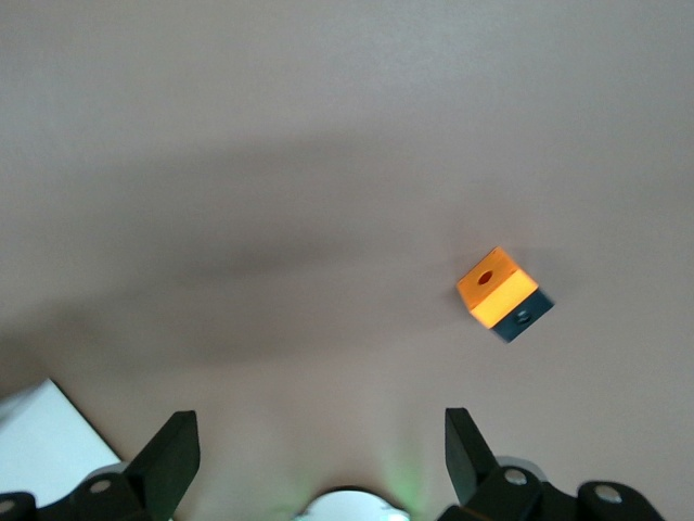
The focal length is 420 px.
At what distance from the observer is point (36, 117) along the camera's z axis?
1.526 feet

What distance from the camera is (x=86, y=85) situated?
45.2cm

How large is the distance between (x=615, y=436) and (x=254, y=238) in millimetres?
606

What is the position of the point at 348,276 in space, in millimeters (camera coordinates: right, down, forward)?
(-1, 18, 533)

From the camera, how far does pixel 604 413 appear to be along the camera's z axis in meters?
0.610

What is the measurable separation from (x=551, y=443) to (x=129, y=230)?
66.9 cm

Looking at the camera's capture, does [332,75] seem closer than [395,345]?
Yes

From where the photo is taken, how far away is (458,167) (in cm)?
48.0

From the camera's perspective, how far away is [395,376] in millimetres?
590

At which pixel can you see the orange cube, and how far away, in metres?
[497, 288], 0.461 metres

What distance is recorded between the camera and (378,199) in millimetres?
495

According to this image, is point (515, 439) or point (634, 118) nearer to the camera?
point (634, 118)

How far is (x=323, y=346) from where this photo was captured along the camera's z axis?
57.3 centimetres

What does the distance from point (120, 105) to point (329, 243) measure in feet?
0.912

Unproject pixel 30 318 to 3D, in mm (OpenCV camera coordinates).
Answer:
(-431, 76, 561)

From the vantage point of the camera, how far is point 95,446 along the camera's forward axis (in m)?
0.613

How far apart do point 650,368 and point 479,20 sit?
513 millimetres

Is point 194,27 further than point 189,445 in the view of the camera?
Yes
